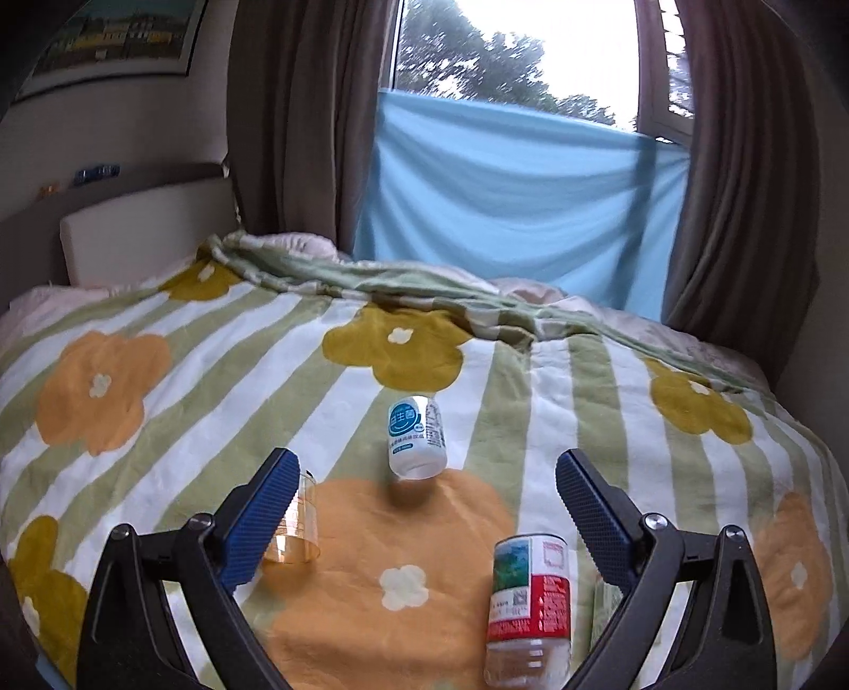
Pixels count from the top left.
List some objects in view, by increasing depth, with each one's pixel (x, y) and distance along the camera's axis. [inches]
1. orange transparent plastic cup: [295, 540], 9.4 in
2. white pill bottle: [417, 448], 12.3 in
3. light blue cloth: [591, 210], 34.0 in

